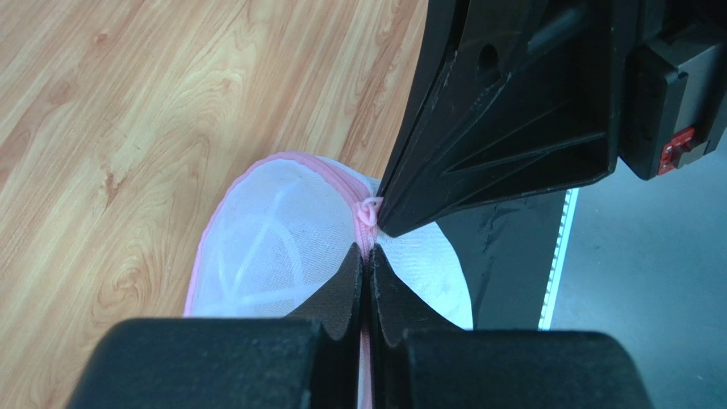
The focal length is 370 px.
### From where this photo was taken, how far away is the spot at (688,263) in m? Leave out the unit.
0.373

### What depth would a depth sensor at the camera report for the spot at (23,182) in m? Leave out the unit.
0.237

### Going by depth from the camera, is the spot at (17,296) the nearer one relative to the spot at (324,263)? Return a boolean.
False

